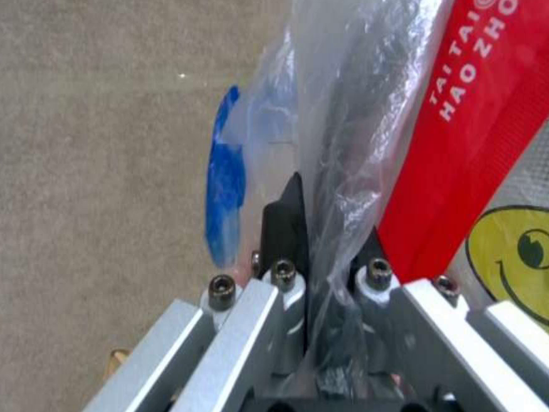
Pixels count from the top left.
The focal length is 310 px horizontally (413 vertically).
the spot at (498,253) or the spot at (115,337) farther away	spot at (115,337)
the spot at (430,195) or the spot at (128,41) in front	spot at (430,195)
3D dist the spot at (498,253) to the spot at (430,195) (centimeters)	12.6
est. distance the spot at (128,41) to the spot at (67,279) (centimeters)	37.6
